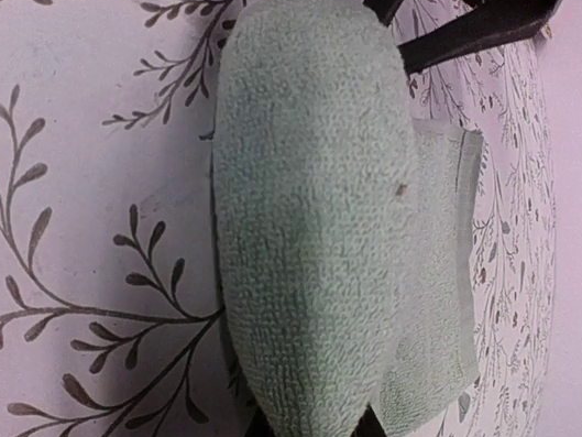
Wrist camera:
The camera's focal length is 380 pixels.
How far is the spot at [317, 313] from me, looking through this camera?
Roughly 6.7 centimeters from the viewpoint.
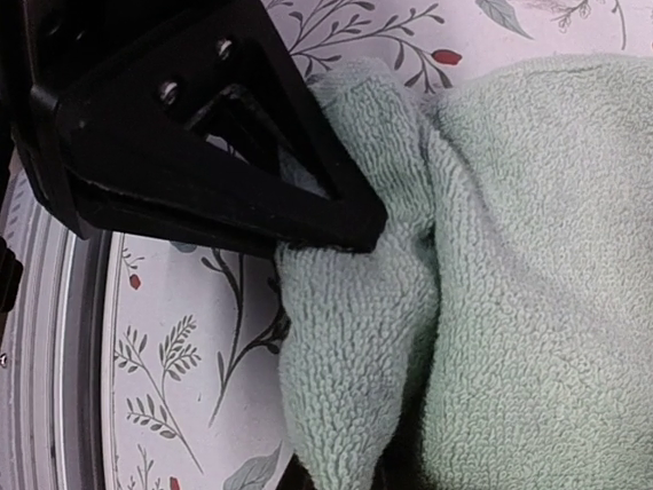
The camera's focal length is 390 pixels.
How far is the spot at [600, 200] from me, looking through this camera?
Roughly 8.2 centimeters from the viewpoint.
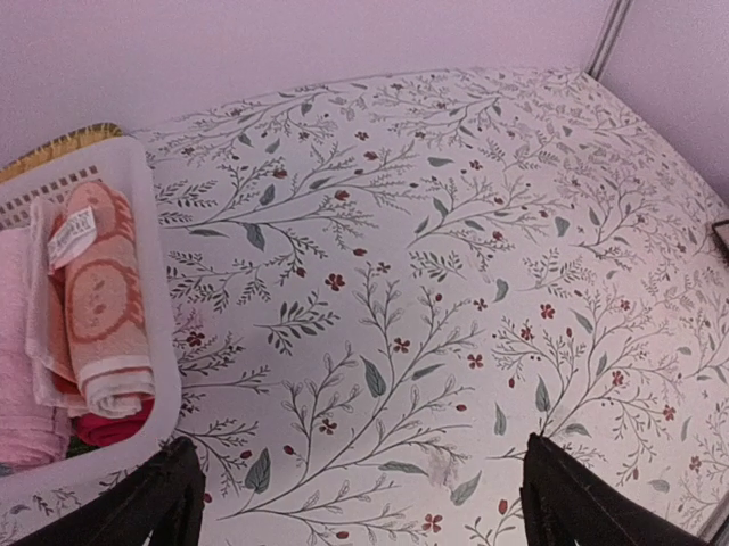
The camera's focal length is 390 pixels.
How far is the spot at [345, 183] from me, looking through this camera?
Roughly 40.5 centimeters from the viewpoint.
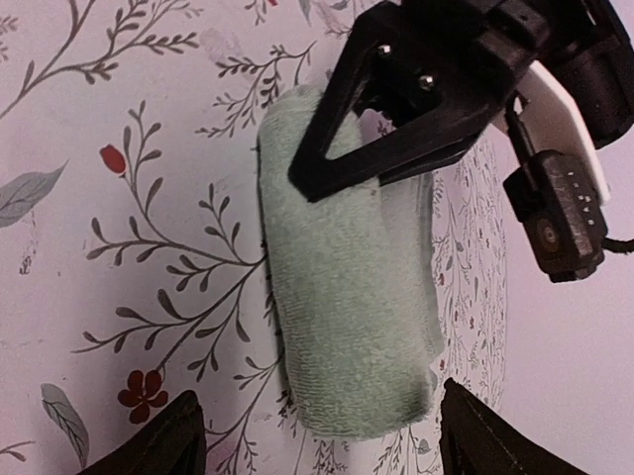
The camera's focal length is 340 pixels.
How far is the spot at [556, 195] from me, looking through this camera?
Roughly 10.7 centimeters from the viewpoint.
